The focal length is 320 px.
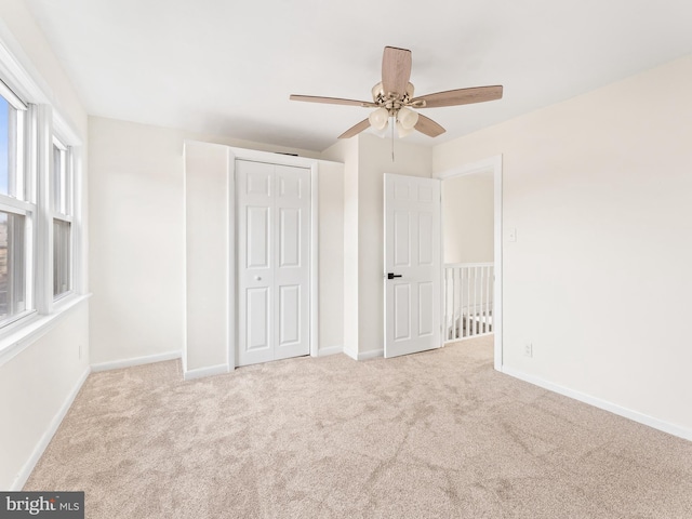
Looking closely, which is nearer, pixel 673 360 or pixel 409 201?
pixel 673 360

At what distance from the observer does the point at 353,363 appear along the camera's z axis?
3393 mm

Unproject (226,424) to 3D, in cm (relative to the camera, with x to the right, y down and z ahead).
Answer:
(-82, 114, 220)

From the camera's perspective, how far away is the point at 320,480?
5.44 feet

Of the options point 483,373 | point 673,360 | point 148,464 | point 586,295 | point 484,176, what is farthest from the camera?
point 484,176

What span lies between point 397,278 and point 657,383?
7.18 feet

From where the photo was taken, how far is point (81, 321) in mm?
2812

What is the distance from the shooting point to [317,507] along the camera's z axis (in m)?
1.49

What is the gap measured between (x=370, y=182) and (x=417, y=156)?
2.49 feet

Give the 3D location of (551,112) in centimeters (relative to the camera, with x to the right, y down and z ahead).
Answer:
(177, -126, 273)

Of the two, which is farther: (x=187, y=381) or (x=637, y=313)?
(x=187, y=381)

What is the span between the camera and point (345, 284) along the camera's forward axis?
12.4ft

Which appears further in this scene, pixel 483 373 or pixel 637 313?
pixel 483 373

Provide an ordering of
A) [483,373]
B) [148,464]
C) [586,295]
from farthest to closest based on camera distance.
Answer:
[483,373]
[586,295]
[148,464]

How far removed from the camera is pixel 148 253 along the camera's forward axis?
3314 mm

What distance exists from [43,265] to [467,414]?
296 centimetres

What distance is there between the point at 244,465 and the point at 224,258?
193cm

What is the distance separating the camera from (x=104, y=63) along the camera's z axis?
2182 millimetres

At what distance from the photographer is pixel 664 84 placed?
6.98 ft

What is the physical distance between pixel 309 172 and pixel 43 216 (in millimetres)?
2309

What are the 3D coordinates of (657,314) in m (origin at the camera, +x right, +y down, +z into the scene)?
(2.12, 0.37, 2.17)

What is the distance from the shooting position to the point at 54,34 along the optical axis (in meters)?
1.88

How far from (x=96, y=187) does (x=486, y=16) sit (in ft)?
11.5
